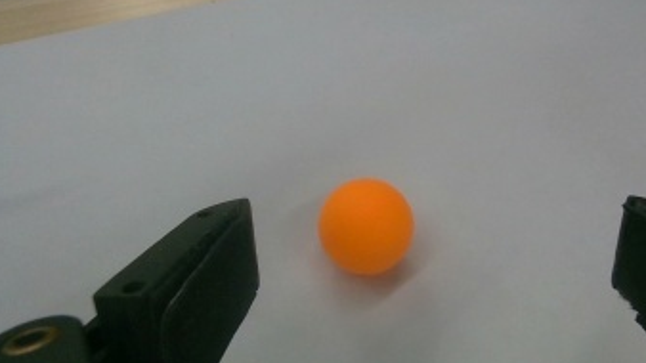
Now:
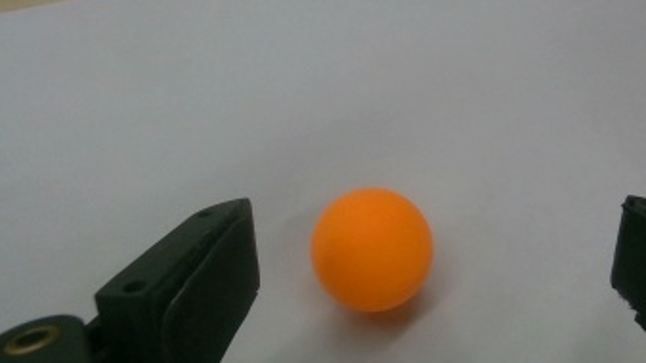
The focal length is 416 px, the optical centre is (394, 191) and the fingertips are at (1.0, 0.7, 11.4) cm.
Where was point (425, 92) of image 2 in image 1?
[412, 102]
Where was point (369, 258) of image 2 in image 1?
[364, 234]
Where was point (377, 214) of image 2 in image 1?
[370, 199]
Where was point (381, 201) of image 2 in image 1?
[373, 189]
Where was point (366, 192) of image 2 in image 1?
[360, 182]
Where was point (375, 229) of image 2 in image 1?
[368, 210]
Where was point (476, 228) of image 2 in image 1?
[456, 216]
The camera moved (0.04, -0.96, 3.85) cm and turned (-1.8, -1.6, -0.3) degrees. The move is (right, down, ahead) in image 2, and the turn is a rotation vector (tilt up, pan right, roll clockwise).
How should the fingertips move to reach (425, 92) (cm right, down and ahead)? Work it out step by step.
Same point in image 1: (412, 102)
Lens distortion: small
Without the rotation = (412, 102) rotated by (1.8, 1.6, 0.3) degrees = (424, 88)
Disparity in y = 88 - 92 = -4 px, too small to triangulate
Depth ≈ 22.0 cm
Right of the camera = (x - centre x) · depth / focal length = (425 - 394) · 22.0 / 416 = 1.6 cm
Down from the camera = (y - centre y) · depth / focal length = (92 - 191) · 22.0 / 416 = -5.2 cm
From the fingertips = (right, down, depth) - fingertips = (1.6, -5.2, 22.0) - (1.0, 0.7, 11.4) = (0.6, -5.9, 10.6) cm
Between the fingers? no
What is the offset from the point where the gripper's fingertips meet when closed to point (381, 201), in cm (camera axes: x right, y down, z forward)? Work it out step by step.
Same point in image 1: (373, 189)
Lens distortion: small
Without the rotation = (373, 189) rotated by (1.8, 1.6, 0.3) degrees = (385, 176)
Disparity in y = 176 - 201 = -25 px
Pixels from centre = 176 - 191 = -15 px
Depth = (focal length · move down - pixels from centre · move ahead) / disparity = (416 · (-0.96) - (-15) · 3.85) / (-25) = (-399.36 - (-57.75)) / (-25) = -341.61 / (-25) = 13.7 cm
Right of the camera = (x - centre x) · depth / focal length = (381 - 394) · 13.7 / 416 = -0.4 cm
Down from the camera = (y - centre y) · depth / focal length = (201 - 191) · 13.7 / 416 = 0.3 cm
From the fingertips = (right, down, depth) - fingertips = (-0.4, 0.3, 13.7) - (1.0, 0.7, 11.4) = (-1.4, -0.4, 2.3) cm
Between the fingers? no
